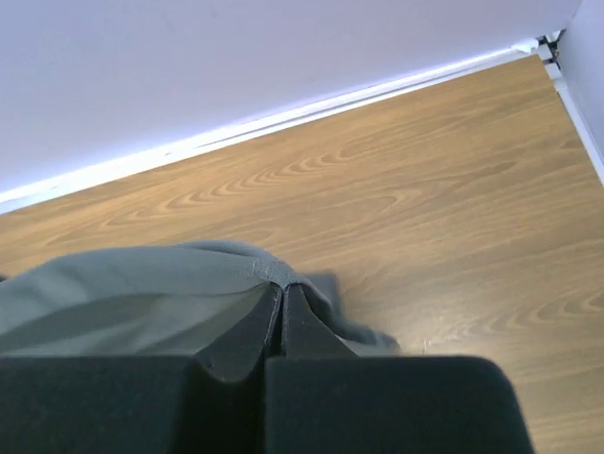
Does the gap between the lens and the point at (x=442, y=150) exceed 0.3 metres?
yep
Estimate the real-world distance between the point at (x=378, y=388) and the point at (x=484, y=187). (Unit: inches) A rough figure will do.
18 inches
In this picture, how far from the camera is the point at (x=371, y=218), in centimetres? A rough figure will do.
46 centimetres
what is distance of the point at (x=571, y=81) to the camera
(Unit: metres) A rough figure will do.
0.47 metres
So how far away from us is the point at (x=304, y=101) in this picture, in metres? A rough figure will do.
0.52 metres
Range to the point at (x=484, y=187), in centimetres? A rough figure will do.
45 centimetres
